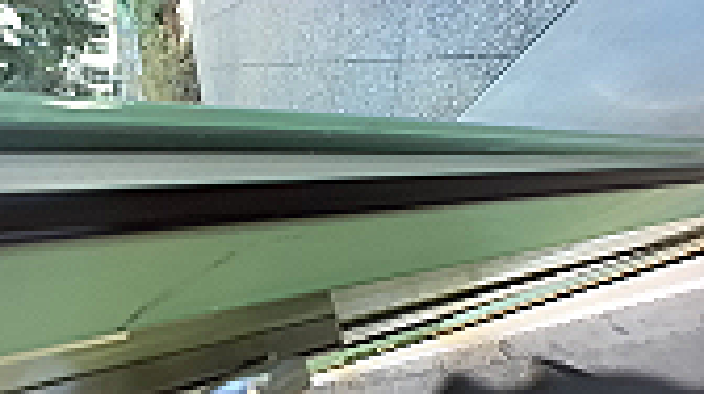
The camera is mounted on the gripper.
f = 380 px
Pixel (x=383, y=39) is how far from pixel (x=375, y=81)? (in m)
0.160 meters.
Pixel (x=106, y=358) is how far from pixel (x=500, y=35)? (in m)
1.200 meters.
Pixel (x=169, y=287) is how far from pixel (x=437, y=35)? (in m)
1.289 meters.
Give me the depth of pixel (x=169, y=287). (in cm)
18.4 centimeters.
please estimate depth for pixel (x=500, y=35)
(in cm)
109.9 centimeters.
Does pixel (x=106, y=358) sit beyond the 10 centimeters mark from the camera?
Yes.
